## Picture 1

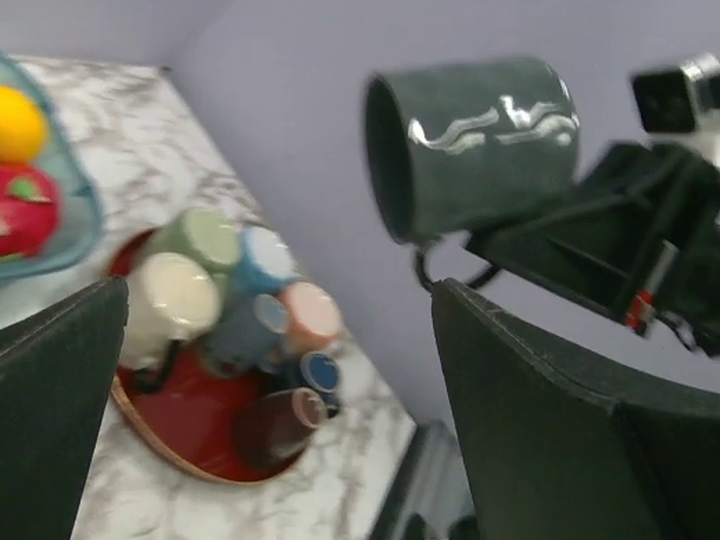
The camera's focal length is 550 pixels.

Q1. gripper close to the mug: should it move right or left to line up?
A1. right

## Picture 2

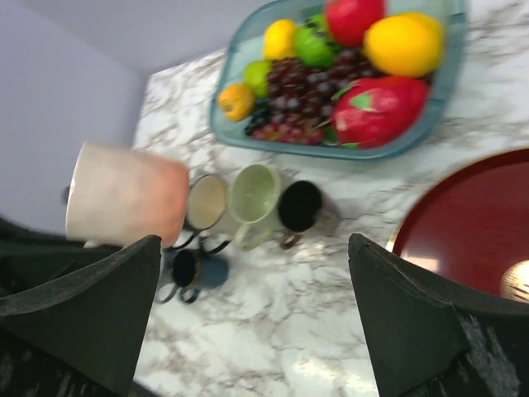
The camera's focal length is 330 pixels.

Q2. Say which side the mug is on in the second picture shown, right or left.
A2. left

